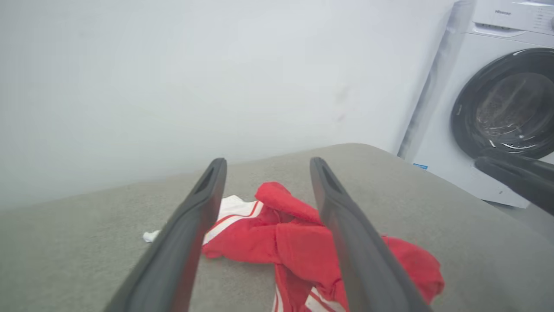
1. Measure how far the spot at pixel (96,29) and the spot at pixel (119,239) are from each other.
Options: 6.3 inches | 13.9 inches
13.9 inches
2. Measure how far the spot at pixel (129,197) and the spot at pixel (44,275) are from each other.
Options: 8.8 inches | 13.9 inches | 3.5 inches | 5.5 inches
5.5 inches
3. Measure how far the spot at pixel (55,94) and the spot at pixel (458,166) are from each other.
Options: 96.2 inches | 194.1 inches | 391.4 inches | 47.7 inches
47.7 inches
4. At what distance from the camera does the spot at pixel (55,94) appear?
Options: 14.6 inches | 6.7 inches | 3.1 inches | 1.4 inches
14.6 inches
